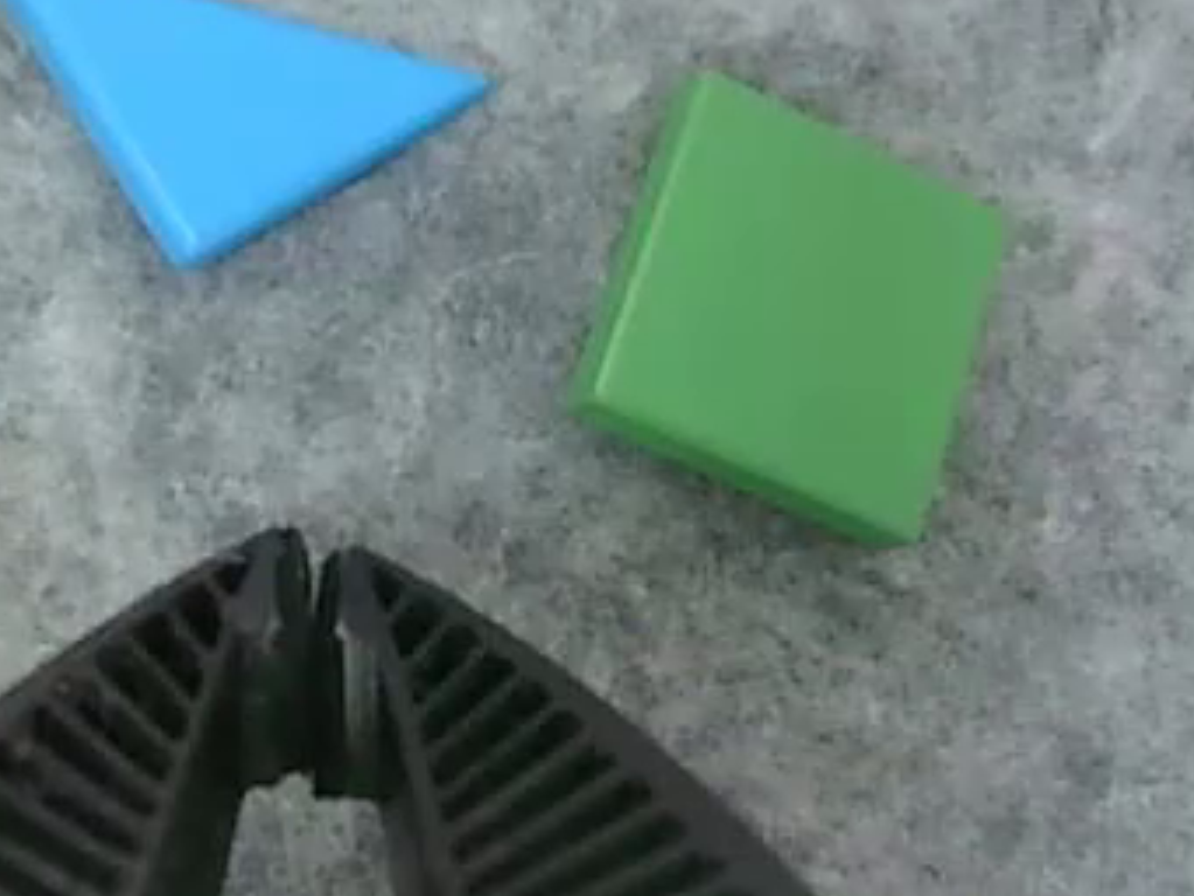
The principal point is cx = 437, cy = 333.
Give the position of the green square in the camera frame (x right, y down, z forward), in cm. Answer: (3.5, -0.4, 15.2)
What are the coordinates, in cm, of the light blue triangle in a camera-centered frame with axes x right, y down, z forward? Answer: (-1.8, -2.0, 14.4)
